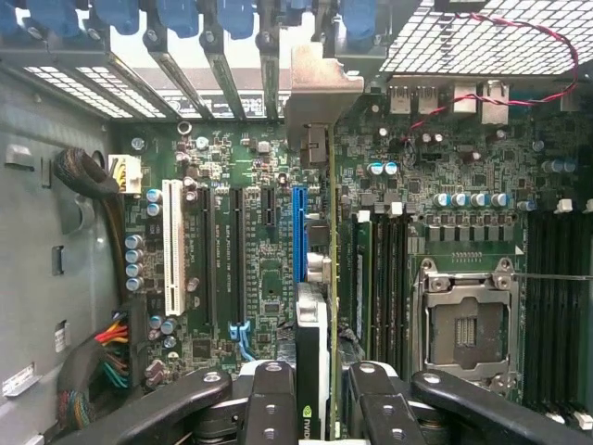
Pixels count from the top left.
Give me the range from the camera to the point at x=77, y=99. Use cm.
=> around 18.5 centimetres
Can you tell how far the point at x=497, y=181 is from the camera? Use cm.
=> around 25.0 centimetres
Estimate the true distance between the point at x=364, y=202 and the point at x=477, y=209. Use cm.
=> around 8.0 centimetres
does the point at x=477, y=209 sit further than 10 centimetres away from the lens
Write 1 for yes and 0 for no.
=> 1
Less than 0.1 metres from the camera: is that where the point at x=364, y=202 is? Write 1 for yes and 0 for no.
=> 0
